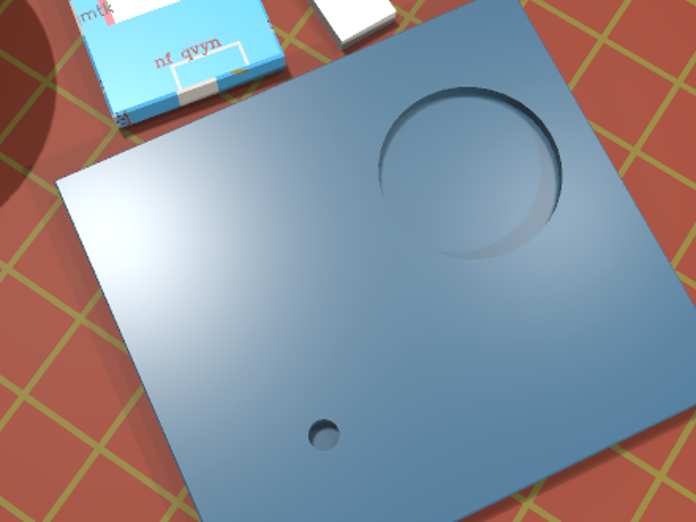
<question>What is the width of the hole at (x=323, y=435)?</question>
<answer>0.8 centimetres</answer>
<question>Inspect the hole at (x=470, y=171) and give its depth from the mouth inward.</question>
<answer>0.4 centimetres</answer>
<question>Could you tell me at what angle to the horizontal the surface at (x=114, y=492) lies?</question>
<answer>0°</answer>
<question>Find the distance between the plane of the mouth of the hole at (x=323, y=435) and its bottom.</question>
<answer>0.5 centimetres</answer>
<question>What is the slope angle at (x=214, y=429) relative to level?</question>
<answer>0°</answer>
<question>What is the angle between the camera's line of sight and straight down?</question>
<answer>17°</answer>
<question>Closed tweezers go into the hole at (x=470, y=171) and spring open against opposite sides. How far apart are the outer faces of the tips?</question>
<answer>5.1 centimetres</answer>
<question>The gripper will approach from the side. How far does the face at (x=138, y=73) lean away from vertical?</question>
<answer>90°</answer>
